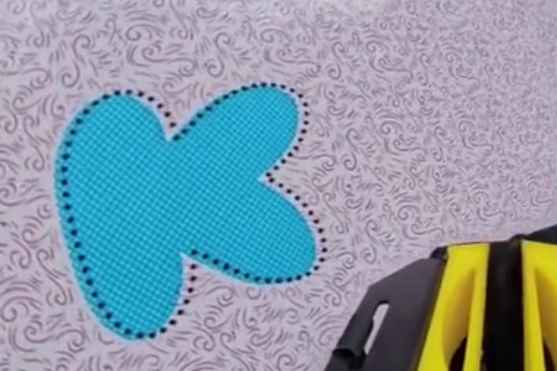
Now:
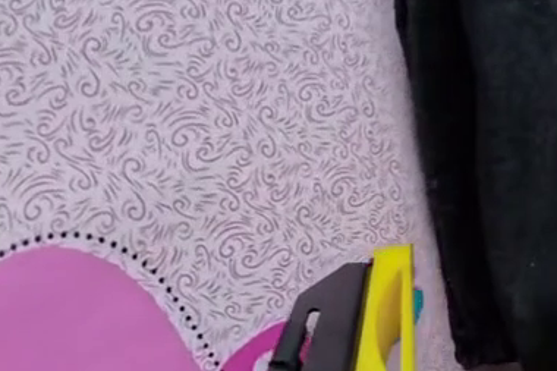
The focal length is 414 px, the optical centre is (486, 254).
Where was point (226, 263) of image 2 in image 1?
out of view
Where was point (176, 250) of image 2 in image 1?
out of view
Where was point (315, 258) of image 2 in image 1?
out of view
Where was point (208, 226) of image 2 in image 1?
out of view
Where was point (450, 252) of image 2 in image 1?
out of view
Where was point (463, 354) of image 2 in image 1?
out of view
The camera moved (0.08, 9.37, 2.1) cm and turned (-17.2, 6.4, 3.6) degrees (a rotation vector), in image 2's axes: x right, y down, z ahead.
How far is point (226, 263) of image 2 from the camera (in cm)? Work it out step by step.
Match in image 1: out of view, so can't triangulate
Depth by eye ≈ 13.2 cm
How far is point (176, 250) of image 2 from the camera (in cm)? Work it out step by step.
Match in image 1: out of view, so can't triangulate
Depth by eye ≈ 11.6 cm
